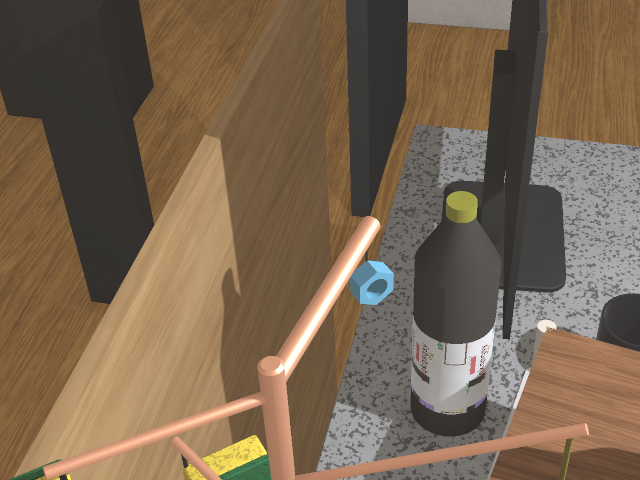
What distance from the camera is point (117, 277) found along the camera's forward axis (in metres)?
2.410

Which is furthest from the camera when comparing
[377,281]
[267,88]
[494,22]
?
[494,22]

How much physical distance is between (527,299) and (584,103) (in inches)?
76.54

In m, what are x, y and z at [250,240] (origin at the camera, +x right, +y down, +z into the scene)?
(-0.091, 0.001, 1.291)

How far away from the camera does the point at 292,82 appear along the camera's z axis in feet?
4.604

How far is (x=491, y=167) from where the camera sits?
1272 millimetres

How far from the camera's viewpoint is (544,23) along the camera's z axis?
83.9 cm

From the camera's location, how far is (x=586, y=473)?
88.8 centimetres

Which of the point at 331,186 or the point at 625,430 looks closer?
the point at 625,430

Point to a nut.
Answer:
[371,282]

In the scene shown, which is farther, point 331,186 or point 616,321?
point 331,186

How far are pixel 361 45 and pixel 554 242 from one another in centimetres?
112.4

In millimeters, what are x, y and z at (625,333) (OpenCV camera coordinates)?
(362, 111, 1163)

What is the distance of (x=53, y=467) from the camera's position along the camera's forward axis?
50.7 centimetres

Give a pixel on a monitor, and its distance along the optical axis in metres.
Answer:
[516, 165], 1.037 metres

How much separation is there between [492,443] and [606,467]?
0.383 metres

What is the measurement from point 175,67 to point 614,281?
7.586ft

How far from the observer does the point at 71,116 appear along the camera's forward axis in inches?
82.80

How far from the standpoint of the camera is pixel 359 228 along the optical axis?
0.624 m
